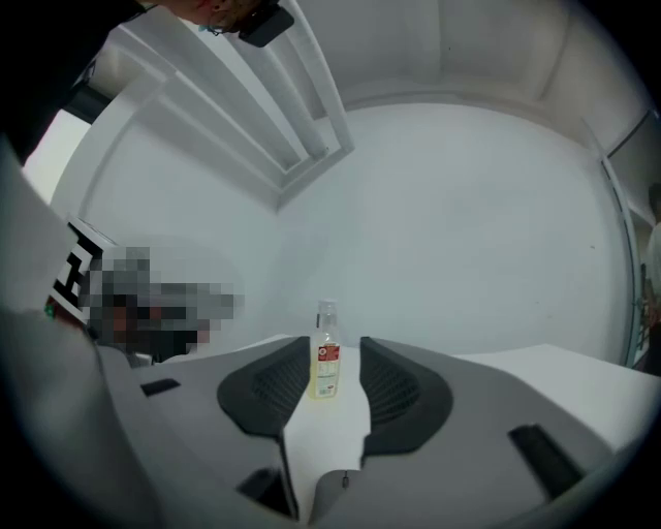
> I'm trying to tell which is farther from the camera, pixel (x=470, y=309) or pixel (x=225, y=345). Answer in JSON.
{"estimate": "pixel (x=225, y=345)"}
> What's the depth of pixel (x=210, y=344) in this frame, in mm? Answer in JSON.
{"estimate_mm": 578}
> depth of pixel (x=259, y=197)
In mm, please. Answer in JSON.
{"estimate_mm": 864}
> Work out how far pixel (x=332, y=214) is from the camera's viewpoint. In mm, please. Answer in JSON.
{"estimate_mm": 850}
> Which is farther from the spot the photo was taken from, pixel (x=292, y=159) or pixel (x=470, y=265)? Answer in JSON.
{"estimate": "pixel (x=292, y=159)"}
> Measure pixel (x=210, y=344) to pixel (x=470, y=309), straight line. In mm, please. Answer in JSON.
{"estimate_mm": 1197}
> Between pixel (x=225, y=345) and pixel (x=470, y=265), how far is it, in mm? Answer in JSON.
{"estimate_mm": 1237}
> So how far is pixel (x=259, y=197) from pixel (x=332, y=214), in mm? Answer in JSON.
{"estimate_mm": 461}
